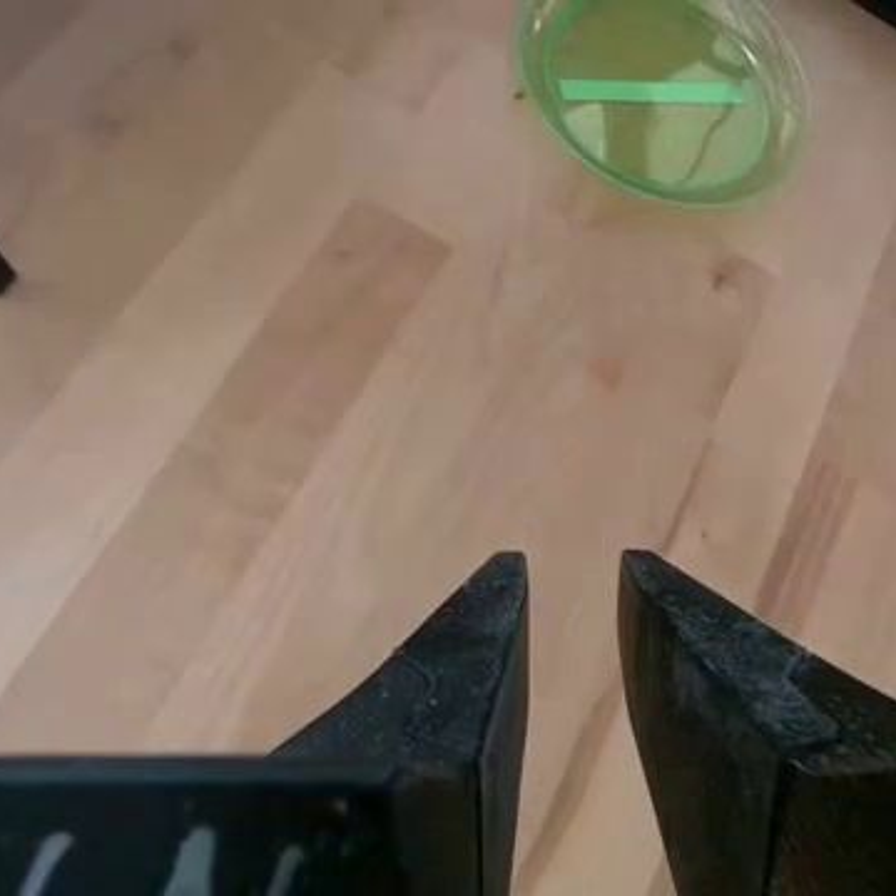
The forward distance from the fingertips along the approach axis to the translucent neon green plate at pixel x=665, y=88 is 0.356 m.
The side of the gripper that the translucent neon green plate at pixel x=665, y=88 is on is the right.
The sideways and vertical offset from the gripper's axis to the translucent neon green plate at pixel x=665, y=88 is 0.069 m right and 0.092 m up.
